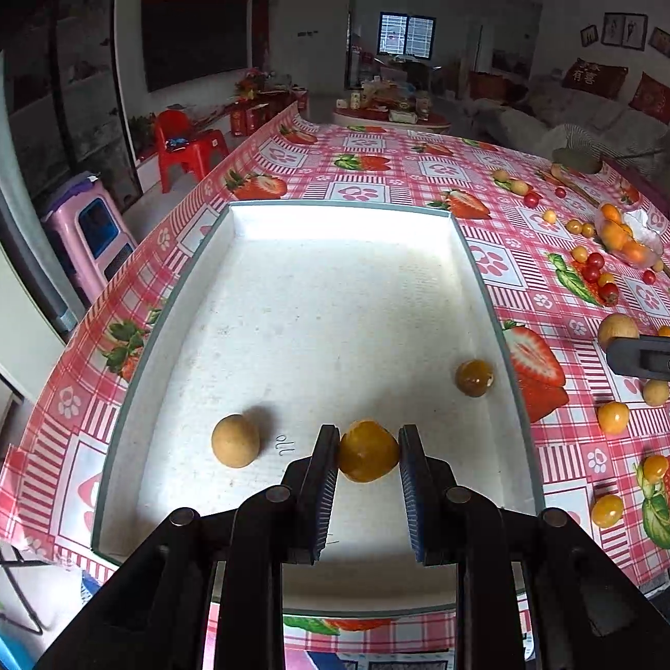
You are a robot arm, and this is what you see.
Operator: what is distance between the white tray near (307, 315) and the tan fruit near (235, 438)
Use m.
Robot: roughly 0.106 m
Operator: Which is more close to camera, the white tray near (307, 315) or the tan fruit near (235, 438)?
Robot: The tan fruit sits closer.
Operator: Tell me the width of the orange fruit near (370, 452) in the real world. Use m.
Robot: About 0.022 m.
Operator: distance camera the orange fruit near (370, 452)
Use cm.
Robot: The camera is 11.0 cm from the orange fruit near (370, 452).
